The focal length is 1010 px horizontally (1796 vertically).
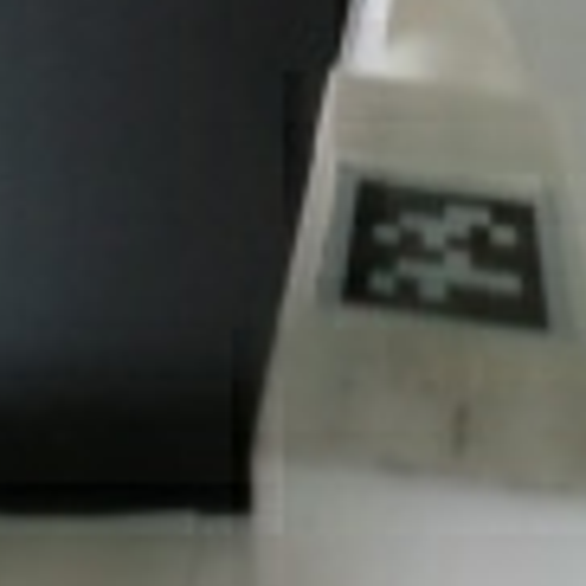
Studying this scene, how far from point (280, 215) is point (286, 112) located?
1.1 cm

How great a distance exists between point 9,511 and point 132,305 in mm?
32

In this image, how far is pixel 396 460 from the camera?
0.075 m

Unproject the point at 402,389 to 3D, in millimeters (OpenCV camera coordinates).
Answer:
(9, 4, 82)

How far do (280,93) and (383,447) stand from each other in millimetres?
99

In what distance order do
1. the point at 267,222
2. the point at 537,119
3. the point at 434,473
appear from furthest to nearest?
1. the point at 267,222
2. the point at 537,119
3. the point at 434,473

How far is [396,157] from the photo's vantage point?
112 mm

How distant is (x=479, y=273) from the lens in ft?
0.313

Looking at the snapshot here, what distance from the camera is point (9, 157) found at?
7.00 inches

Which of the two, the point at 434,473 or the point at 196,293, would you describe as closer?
the point at 434,473

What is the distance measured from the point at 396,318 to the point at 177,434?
0.339ft

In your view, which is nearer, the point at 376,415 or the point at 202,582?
the point at 376,415

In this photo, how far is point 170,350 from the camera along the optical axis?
18.4 centimetres

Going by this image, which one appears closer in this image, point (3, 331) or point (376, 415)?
point (376, 415)

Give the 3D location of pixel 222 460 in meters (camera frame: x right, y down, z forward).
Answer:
(-0.012, 0.017, 0.188)

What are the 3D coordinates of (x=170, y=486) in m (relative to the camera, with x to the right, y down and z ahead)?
(-0.022, 0.019, 0.190)

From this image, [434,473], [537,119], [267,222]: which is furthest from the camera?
[267,222]

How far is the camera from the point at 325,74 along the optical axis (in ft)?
0.558

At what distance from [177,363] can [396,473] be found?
11.4 centimetres

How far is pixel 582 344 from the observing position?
3.45 inches

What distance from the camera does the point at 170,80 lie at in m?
0.173

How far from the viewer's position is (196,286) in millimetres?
181
